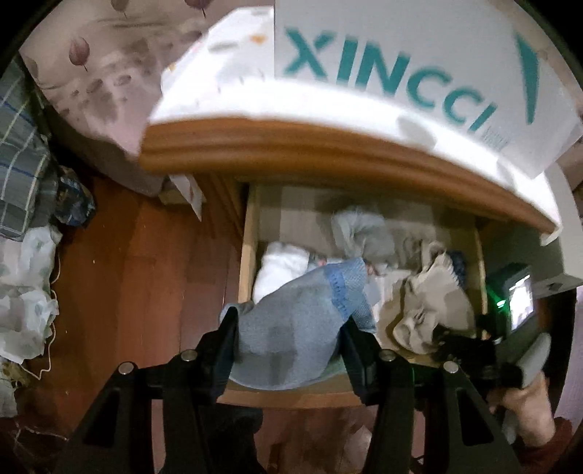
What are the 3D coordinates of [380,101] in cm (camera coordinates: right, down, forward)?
(6.5, -10.5, 12.2)

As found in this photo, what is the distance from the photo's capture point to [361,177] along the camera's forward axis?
0.125 meters

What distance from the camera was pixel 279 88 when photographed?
0.390ft

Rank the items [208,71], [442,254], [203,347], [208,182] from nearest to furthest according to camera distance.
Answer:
[203,347]
[208,71]
[208,182]
[442,254]

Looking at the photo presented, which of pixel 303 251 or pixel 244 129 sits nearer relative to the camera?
pixel 244 129

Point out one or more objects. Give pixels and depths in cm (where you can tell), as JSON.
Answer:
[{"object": "red-brown floor", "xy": [139, 270], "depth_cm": 56.2}, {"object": "printed white box", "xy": [419, 69]}, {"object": "drawer", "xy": [250, 248], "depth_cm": 25.1}, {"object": "grey-blue garment", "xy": [295, 328], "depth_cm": 10.5}]

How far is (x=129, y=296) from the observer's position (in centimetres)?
53.7

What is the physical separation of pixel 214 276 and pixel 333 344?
1.677ft

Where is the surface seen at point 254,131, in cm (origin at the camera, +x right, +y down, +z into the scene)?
(-1.8, -6.6, 11.0)

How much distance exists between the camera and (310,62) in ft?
0.352

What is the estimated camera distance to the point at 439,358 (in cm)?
19.7

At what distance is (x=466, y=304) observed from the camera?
229 mm

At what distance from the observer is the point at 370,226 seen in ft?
0.972

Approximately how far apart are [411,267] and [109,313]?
79.6 centimetres

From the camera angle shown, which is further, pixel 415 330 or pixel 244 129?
pixel 415 330

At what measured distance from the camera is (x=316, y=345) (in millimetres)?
104

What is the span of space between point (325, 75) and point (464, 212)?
1.111 feet

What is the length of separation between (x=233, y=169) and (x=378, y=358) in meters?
0.123
